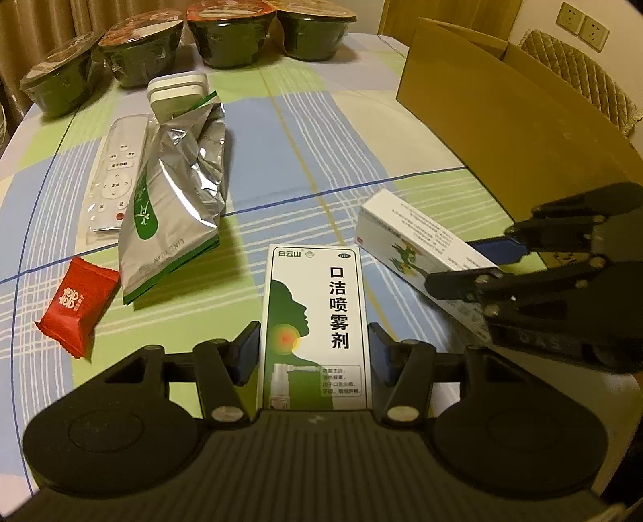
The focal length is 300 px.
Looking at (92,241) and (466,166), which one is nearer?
(92,241)

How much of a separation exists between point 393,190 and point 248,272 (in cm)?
14.7

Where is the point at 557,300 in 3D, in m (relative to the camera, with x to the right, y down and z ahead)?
(0.096, 0.017, 0.090)

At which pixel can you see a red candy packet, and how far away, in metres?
(76,304), 0.151 metres

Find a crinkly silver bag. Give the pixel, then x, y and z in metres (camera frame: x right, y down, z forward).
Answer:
(176, 192), at (-0.084, -0.038, 0.164)

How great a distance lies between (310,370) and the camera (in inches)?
5.26

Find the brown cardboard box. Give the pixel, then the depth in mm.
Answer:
(502, 133), 233 mm

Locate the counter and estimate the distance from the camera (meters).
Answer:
(361, 160), 0.277 meters

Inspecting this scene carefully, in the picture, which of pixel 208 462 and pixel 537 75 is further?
pixel 537 75

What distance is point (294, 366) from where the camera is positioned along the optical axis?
134mm

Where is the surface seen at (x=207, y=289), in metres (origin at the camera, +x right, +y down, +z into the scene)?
(-0.072, 0.022, 0.190)

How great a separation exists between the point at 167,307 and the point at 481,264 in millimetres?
203

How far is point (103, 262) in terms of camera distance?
0.619 ft

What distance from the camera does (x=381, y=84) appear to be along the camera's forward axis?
0.384 metres

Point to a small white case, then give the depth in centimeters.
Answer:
[176,94], 23.3 centimeters

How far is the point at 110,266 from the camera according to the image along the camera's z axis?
0.618 feet

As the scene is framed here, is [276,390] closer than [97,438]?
No

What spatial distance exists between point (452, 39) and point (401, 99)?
124mm

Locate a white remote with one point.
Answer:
(112, 176)

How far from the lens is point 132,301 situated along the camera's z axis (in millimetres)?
169

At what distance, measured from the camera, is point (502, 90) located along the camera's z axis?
0.209 metres

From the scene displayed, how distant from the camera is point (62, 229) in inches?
7.75

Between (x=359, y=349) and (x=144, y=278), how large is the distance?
134mm
